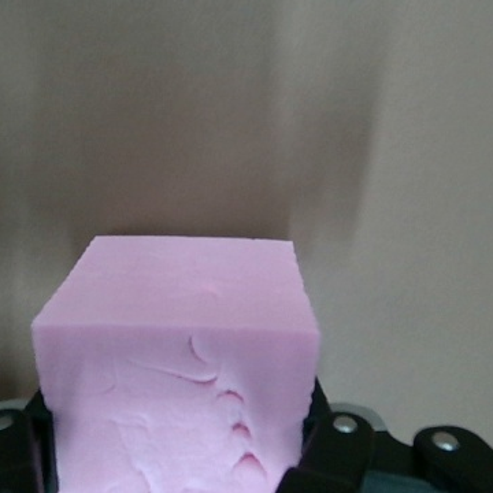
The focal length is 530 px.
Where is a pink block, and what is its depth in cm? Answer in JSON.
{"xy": [178, 343], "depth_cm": 11.2}
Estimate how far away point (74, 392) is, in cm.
11.6
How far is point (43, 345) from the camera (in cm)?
11.2
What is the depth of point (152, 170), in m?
0.168
